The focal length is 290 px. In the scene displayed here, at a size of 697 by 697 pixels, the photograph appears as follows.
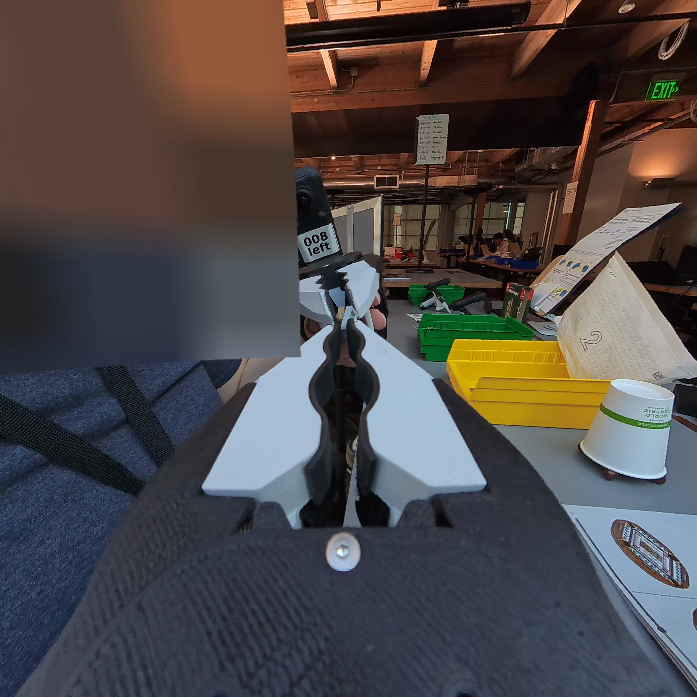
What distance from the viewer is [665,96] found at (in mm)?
3855

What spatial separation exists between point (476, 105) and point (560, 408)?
5347 mm

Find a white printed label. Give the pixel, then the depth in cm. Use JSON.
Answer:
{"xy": [317, 240], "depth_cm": 28.8}

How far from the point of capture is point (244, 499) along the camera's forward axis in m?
0.062

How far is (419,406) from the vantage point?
85mm

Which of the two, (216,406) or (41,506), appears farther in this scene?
(216,406)

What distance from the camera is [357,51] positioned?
3.878 metres

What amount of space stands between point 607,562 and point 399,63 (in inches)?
225.02

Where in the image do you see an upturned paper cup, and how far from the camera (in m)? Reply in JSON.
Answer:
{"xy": [630, 434], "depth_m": 0.384}

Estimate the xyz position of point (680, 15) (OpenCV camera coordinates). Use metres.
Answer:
(3.064, -3.077, 2.702)

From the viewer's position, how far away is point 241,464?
0.069 m

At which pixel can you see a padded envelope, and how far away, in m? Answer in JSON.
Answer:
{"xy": [619, 330], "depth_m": 0.518}

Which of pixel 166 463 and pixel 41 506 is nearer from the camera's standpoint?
pixel 166 463

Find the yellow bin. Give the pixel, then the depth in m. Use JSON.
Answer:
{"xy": [529, 391], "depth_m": 0.497}

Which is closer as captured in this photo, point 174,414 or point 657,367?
point 174,414

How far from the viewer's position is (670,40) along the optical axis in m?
3.342

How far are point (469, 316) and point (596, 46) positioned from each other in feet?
17.922

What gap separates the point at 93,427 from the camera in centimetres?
19.7

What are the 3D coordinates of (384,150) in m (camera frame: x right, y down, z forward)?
(0.553, -3.059, 4.526)

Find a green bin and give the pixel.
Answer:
[472,330]

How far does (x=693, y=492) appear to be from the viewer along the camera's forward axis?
384 mm

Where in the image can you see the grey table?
(546, 470)

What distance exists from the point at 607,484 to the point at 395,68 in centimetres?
559.8
